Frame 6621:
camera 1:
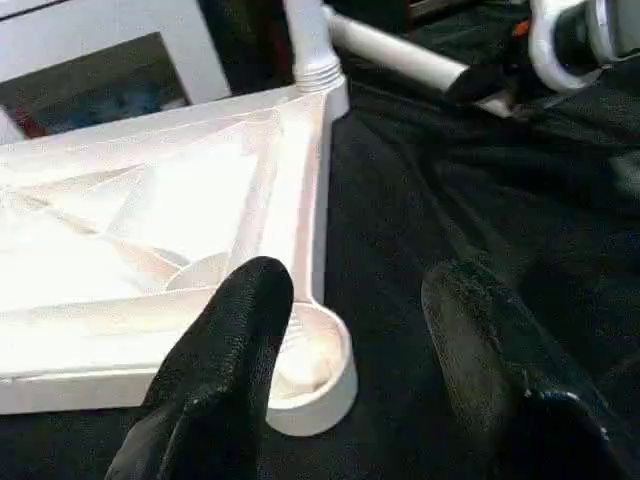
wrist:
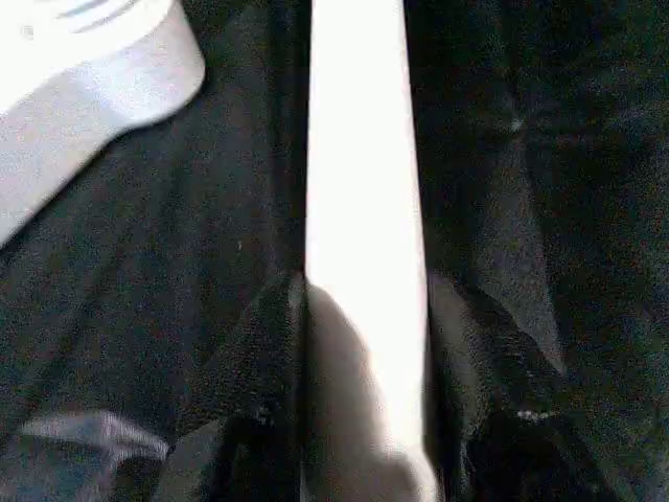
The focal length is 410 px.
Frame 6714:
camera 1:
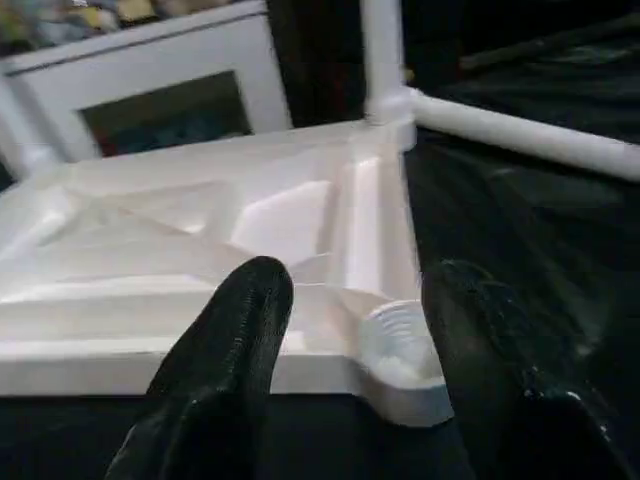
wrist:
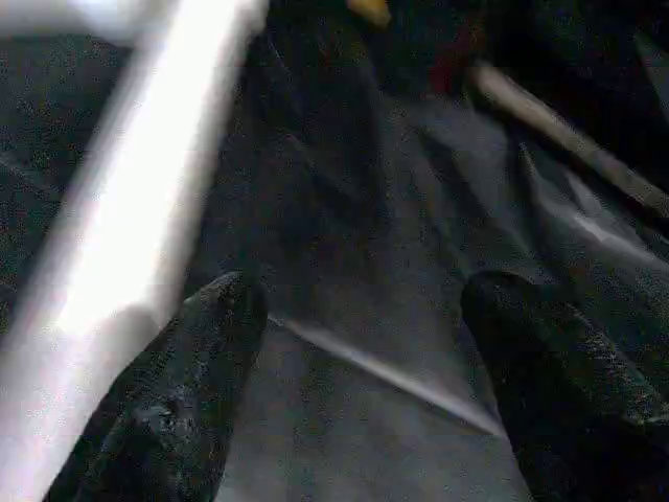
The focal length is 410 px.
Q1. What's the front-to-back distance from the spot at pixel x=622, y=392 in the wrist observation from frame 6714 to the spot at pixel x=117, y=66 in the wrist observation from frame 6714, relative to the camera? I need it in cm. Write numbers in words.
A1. Eighteen centimetres.

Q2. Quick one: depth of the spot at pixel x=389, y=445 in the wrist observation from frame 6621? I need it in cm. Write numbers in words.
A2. Nine centimetres.

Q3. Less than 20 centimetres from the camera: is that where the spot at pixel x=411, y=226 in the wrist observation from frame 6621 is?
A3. Yep.

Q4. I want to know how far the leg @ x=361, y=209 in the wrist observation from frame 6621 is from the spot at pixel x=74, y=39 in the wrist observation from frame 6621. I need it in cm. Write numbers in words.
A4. Fifteen centimetres.

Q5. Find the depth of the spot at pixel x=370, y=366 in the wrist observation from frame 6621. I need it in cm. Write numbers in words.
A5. Nine centimetres.

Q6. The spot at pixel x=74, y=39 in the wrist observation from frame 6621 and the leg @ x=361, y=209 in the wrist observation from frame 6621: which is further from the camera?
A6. The spot at pixel x=74, y=39 in the wrist observation from frame 6621.

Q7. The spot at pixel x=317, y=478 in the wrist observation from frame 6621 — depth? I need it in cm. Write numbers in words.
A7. Nine centimetres.

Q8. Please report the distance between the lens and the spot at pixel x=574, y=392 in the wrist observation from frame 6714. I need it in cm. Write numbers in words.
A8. Six centimetres.

